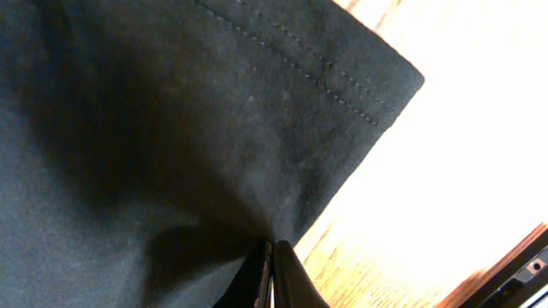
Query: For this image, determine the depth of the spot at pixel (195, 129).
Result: About 3.7 inches.
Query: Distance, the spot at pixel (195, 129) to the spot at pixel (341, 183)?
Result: About 2.4 inches.
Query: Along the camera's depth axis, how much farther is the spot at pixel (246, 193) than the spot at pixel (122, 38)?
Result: About 1.1 inches.
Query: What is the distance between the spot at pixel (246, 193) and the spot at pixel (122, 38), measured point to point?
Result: About 2.5 inches.
